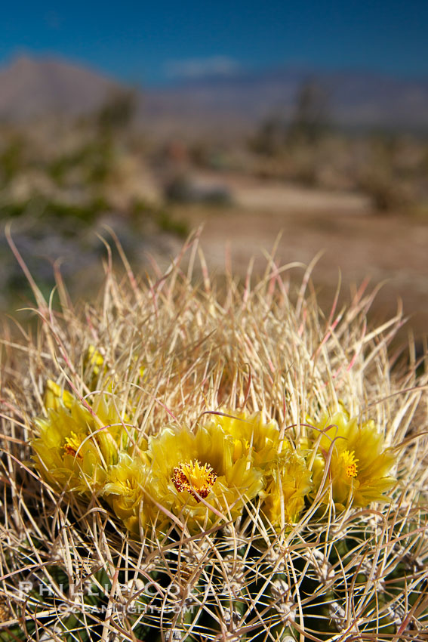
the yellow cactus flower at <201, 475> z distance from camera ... 14.3 inches.
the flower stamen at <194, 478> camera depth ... 14.2 inches.
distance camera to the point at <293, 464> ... 14.6 inches.
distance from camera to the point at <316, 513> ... 15.1 inches.
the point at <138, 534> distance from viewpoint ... 14.3 inches.
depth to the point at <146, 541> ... 14.4 inches.
